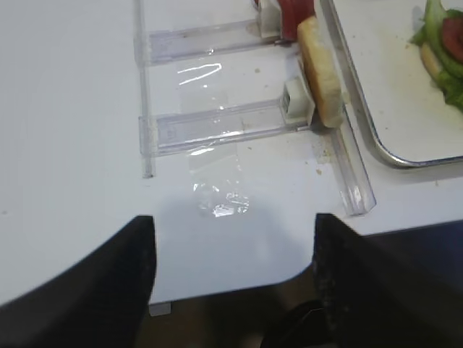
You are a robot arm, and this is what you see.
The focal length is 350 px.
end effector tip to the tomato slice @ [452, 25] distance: 30.5 cm
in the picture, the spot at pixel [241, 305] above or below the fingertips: below
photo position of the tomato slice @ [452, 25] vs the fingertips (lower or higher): higher
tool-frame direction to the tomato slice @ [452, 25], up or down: up
